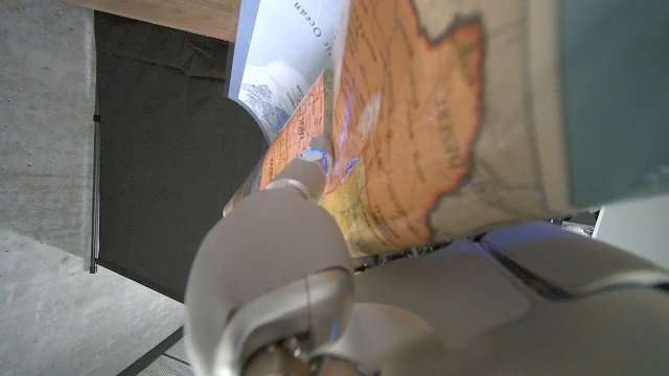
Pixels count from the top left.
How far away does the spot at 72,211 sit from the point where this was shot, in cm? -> 90.1 centimetres.
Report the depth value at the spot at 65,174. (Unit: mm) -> 850 millimetres.
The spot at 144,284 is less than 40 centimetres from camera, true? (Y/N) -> N.
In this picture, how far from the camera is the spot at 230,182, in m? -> 0.801 metres.
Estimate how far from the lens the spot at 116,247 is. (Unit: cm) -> 96.0 centimetres.
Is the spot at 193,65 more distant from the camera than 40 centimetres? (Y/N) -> Y.
